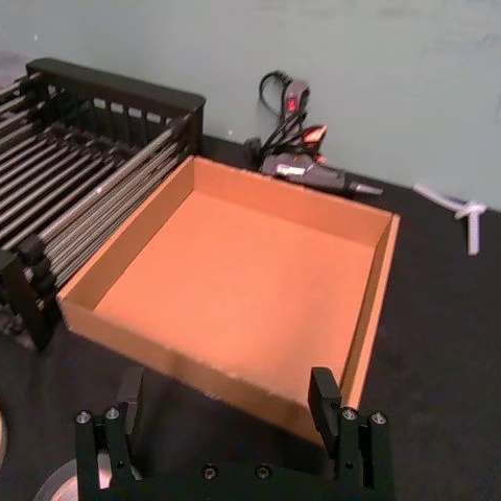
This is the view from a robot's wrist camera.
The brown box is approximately 20cm in width.
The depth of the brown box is 34cm.
